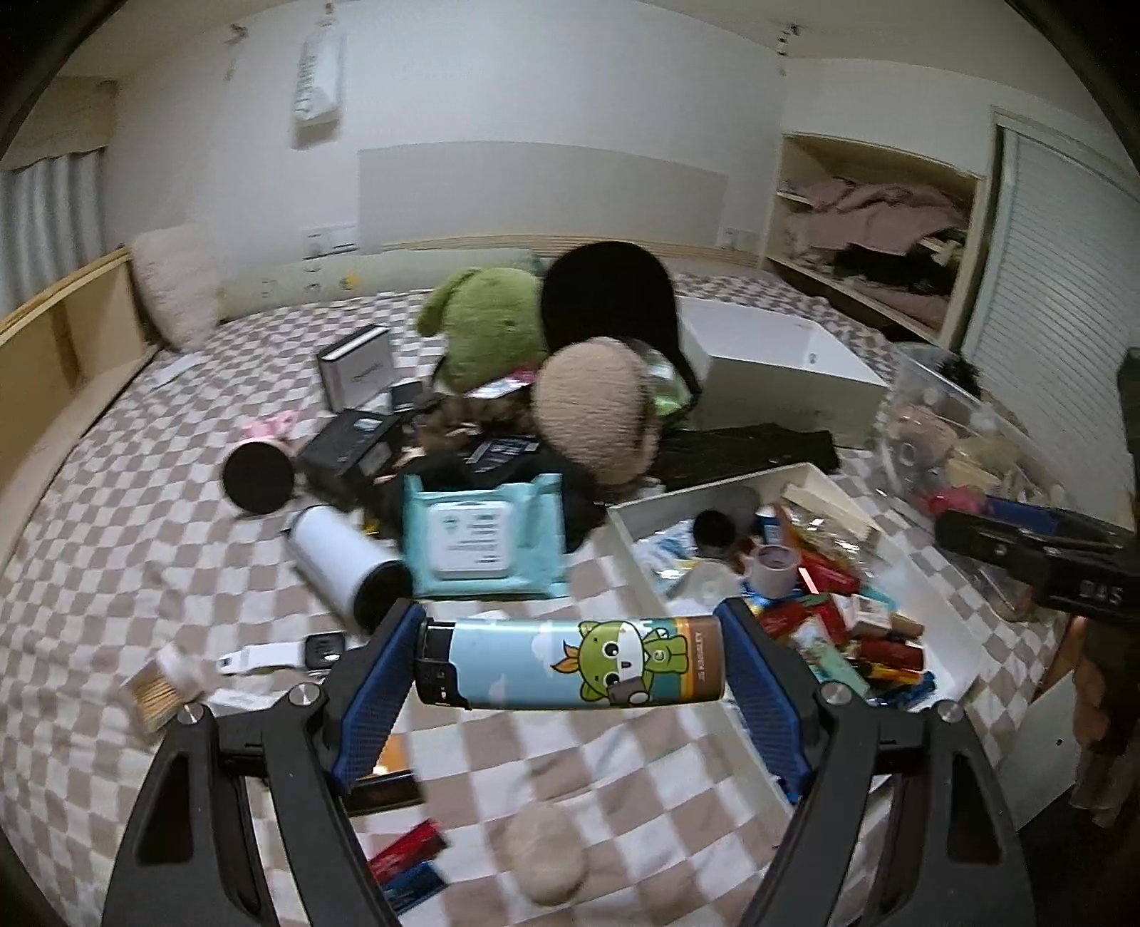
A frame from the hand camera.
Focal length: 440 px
Determine the bigger item in real life: the teal wipes pack or the cartoon-printed lighter. teal wipes pack
hey, quick one: which side does the small white box @ (762, 365) need to scoot toward to be centred horizontally in the picture? left
To be at the cartoon-printed lighter, must the teal wipes pack go farther from the camera or closer to it? closer
To be at the small white box @ (762, 365), must the cartoon-printed lighter go farther from the camera or closer to it? farther
Should the teal wipes pack go down or up in the frame in order to reach the small white box @ (762, 365)? up
The small white box @ (762, 365) is the target. Which way does the teal wipes pack have to move in the image to reach it, right or left? right
With the cartoon-printed lighter as the fixed target, is the small white box @ (762, 365) moved down or up in the image? down
